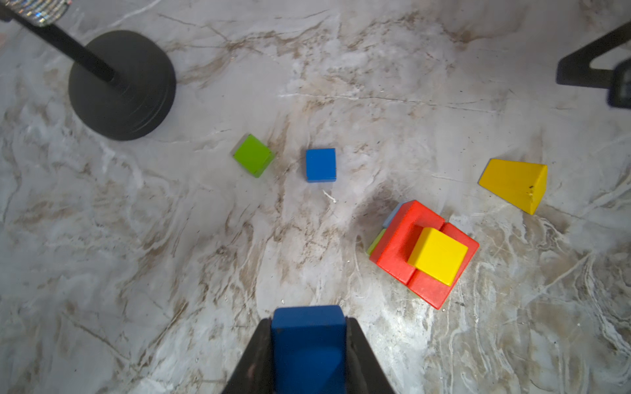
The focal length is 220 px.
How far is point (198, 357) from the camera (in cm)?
22.7
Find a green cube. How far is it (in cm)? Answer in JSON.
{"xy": [255, 156], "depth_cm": 22.5}
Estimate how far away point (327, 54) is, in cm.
24.5
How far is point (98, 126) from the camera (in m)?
0.239
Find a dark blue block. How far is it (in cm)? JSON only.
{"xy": [320, 158], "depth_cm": 22.1}
